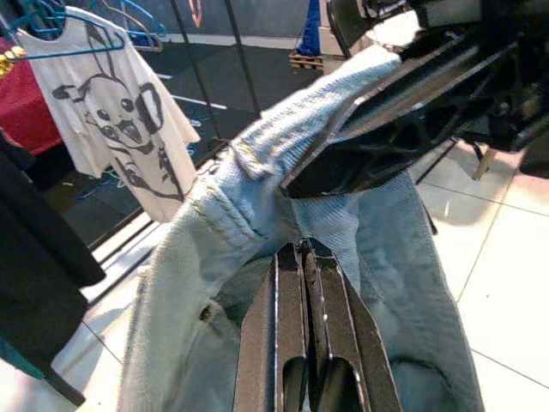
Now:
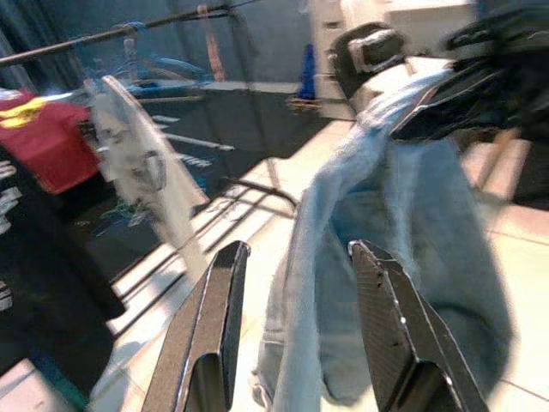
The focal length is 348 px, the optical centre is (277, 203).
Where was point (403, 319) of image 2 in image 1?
on the gripper
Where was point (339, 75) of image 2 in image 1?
[335, 22]
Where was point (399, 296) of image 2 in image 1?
on the gripper
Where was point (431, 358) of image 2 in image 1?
on the gripper
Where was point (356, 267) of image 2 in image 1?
on the gripper
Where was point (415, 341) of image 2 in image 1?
on the gripper
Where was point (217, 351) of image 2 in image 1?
on the gripper
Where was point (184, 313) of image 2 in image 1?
on the gripper
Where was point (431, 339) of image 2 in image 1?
on the gripper
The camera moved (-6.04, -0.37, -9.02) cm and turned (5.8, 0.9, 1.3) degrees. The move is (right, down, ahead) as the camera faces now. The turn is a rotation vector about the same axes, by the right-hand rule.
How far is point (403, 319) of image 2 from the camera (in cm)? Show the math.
Match in image 1: it moves with the camera, so can't triangulate
Estimated depth: about 7.4 cm
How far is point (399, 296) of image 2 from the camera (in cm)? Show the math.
Match in image 1: it moves with the camera, so can't triangulate
Estimated depth: about 8.0 cm
